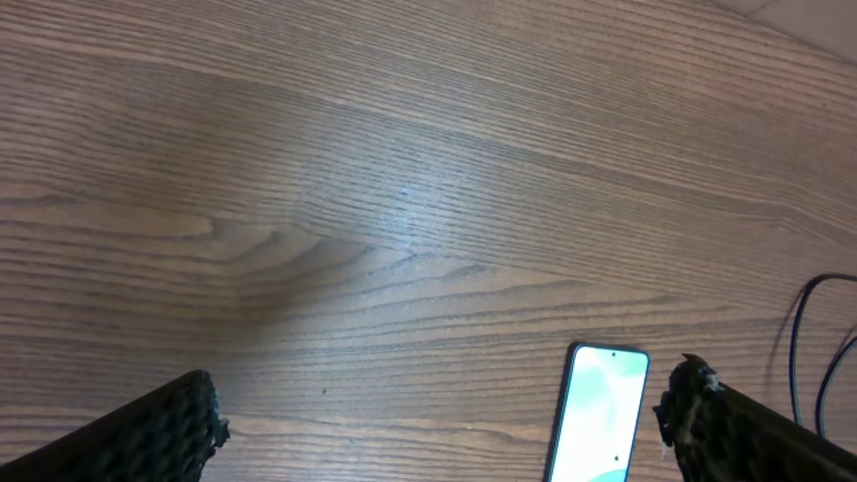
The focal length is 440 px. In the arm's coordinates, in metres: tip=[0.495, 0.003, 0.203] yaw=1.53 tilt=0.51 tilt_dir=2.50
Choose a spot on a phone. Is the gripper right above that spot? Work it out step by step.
Phone: pixel (605, 368)
Where the gripper would land: (334, 279)
Error right in the picture ~ 0.215 m
Error up in the picture ~ -0.078 m
Picture right, in the arm's axes = (cos(yaw), sin(yaw)) = (cos(1.53), sin(1.53)) = (0.041, 0.999)
Picture up, in the arm's axes = (-sin(yaw), cos(yaw)) = (-0.999, 0.041)
Move = error right * picture right + error up * picture up = 0.215 * (0.041, 0.999) + (-0.078) * (-0.999, 0.041) = (0.087, 0.212) m
Target = tip + move = (0.495, 0.003) + (0.087, 0.212) = (0.582, 0.215) m
Distance to move = sqrt(0.087**2 + 0.212**2) = 0.229 m
Lined up (within 0.02 m)? 0.229 >= 0.02, so no
